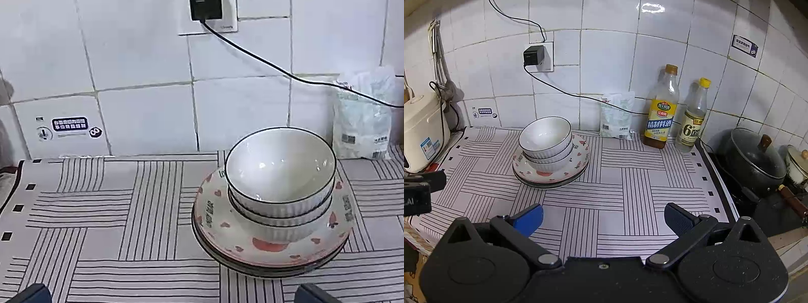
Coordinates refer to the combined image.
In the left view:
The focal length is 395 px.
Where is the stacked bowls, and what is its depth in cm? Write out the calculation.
Pixel: (280, 181)
Opposite edges: (224, 176), (335, 176)
Span in the image = 335 − 224 = 111 px
Physical span ≈ 11.5 cm
Distance from the camera = focal length × physical span / span in the image = 395 × 11.5 / 111 = 40.9 cm
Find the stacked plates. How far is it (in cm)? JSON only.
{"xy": [269, 244], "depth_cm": 44.5}
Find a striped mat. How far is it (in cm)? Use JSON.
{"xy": [110, 240], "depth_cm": 51.1}
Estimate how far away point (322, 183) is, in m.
0.386
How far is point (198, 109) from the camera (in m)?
0.594
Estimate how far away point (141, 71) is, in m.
0.557
